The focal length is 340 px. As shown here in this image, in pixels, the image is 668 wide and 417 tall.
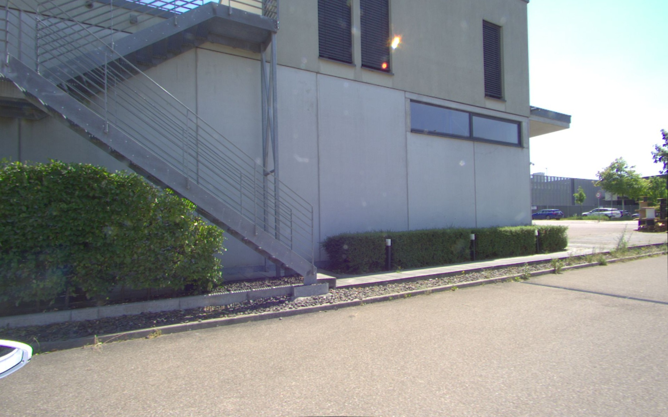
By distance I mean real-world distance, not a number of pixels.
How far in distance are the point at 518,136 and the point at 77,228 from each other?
1368cm

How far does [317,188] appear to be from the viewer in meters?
8.63

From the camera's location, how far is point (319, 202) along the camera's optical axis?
28.4 ft

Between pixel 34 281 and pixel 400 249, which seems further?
pixel 400 249

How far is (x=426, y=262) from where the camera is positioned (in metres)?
8.67

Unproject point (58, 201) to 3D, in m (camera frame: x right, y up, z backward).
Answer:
(-3.54, 0.17, -4.38)

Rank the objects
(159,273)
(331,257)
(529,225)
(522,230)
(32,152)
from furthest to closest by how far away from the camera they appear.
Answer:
(529,225) → (522,230) → (331,257) → (32,152) → (159,273)

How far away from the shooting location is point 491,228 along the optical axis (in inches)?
406

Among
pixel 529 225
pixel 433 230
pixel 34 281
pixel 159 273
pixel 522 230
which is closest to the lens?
pixel 34 281

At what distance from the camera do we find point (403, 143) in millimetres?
9952

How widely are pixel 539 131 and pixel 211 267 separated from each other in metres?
14.9

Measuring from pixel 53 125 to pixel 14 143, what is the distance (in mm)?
650

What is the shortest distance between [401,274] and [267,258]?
305 cm

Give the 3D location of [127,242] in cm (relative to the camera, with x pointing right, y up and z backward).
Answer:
(-284, -36, -469)

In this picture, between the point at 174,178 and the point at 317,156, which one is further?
the point at 317,156

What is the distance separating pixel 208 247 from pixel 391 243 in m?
4.46

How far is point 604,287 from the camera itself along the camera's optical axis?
273 inches

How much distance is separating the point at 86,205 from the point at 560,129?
16495 mm

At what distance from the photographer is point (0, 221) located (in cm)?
408

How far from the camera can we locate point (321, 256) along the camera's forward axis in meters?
8.65

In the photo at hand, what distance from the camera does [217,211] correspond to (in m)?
5.33

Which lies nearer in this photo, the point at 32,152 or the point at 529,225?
the point at 32,152

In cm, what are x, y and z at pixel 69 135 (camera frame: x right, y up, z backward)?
(-488, 141, -629)
